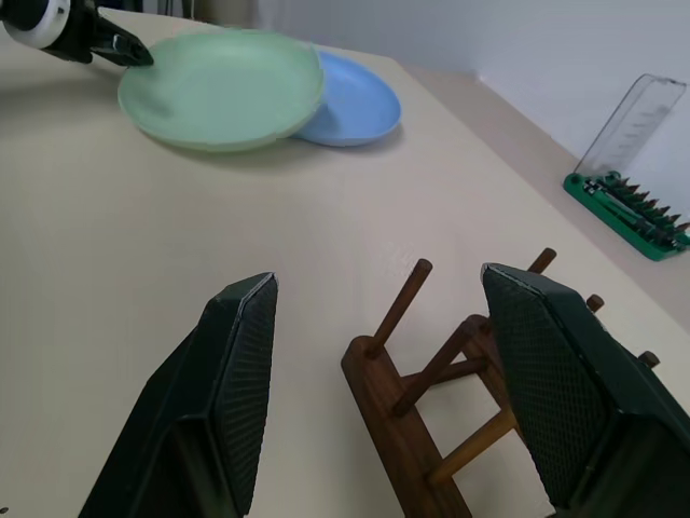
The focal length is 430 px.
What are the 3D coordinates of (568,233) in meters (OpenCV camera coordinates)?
(0.253, -0.028, 0.468)

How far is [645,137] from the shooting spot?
571 millimetres

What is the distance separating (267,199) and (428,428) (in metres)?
0.211

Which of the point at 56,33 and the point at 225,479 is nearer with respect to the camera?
the point at 225,479

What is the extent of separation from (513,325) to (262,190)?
294 millimetres

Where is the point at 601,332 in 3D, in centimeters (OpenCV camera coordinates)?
(4.2, 1.2, 6.8)

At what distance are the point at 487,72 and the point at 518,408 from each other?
810 millimetres

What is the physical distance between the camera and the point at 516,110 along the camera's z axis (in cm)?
73.0

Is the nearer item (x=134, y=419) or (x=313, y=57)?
(x=134, y=419)

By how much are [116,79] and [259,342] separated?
42.8 cm

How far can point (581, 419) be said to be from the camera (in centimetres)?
6.4

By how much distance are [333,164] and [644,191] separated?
1.498ft

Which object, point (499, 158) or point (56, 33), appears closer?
point (56, 33)

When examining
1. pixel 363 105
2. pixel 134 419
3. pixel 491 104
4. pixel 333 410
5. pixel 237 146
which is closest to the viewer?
pixel 134 419

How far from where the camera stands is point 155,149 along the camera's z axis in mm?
351

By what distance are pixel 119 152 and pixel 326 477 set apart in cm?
28.6

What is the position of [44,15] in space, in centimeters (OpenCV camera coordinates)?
(-22.0, -18.1, 31.3)

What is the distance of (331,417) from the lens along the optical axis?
23.4cm

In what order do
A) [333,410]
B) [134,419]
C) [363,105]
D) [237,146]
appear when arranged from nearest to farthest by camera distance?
1. [134,419]
2. [333,410]
3. [237,146]
4. [363,105]

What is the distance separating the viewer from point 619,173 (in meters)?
0.598

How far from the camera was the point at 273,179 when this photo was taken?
36.8 centimetres

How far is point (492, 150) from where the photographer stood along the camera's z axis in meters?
0.569

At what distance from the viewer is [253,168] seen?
14.61 inches
